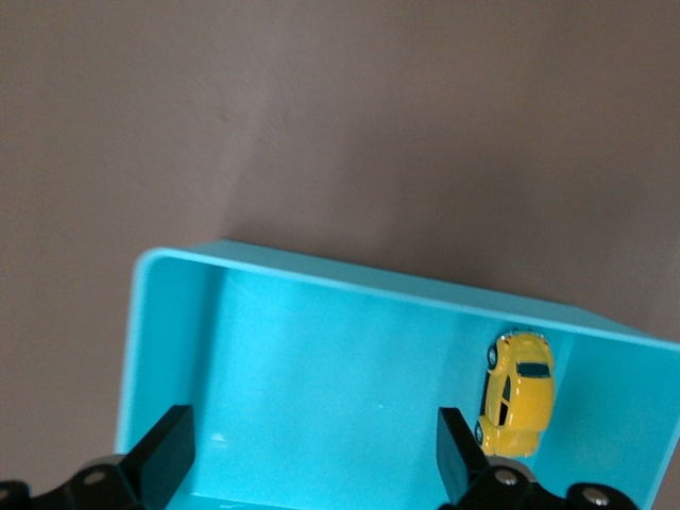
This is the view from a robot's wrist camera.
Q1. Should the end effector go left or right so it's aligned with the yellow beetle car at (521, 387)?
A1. I'm going with right.

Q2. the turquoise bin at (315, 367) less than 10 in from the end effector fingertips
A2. Yes.

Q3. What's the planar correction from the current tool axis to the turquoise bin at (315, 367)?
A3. Move the gripper 0.5 in left and 1.5 in down.

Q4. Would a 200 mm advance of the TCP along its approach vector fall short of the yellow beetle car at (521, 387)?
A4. No.

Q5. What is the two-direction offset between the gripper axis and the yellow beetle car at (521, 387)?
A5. Move 5.5 in right and 1.7 in down.

